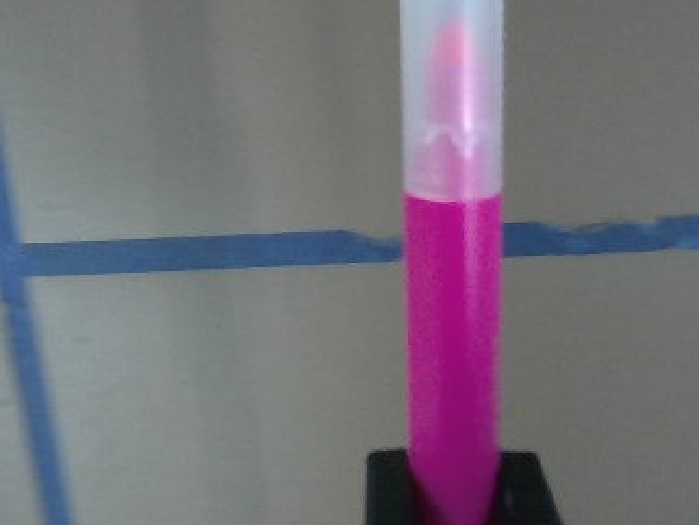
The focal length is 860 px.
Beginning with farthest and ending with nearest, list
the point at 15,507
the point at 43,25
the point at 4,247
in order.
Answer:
the point at 15,507 → the point at 4,247 → the point at 43,25

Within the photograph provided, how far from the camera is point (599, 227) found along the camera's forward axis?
0.231m

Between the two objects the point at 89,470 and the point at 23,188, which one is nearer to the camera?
the point at 23,188

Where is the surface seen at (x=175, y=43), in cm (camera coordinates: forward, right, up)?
(23.3, -4.7, 6.0)

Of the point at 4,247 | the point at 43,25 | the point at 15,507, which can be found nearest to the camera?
the point at 43,25

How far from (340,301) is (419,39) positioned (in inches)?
5.21

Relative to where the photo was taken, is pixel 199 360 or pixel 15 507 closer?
pixel 199 360

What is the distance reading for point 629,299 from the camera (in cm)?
23.6

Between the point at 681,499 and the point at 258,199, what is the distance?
5.86 inches

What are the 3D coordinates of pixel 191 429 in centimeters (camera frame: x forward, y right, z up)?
(26.7, -4.7, -5.0)

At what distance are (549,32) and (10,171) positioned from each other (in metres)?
0.156

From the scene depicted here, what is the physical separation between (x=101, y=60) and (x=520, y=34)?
114 millimetres

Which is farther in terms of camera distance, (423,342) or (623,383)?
(623,383)

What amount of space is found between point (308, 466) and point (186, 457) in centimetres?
3.8

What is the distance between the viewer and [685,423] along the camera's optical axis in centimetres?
24.4

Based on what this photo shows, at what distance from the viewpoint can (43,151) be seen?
24.8cm

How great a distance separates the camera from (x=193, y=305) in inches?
10.05

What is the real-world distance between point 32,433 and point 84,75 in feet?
0.370

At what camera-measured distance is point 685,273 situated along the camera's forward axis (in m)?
0.231

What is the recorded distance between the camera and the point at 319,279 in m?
0.247

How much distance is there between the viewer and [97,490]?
10.96 inches

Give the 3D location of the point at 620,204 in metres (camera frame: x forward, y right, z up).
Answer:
(0.229, 0.073, 0.015)

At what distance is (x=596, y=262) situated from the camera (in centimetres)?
23.4
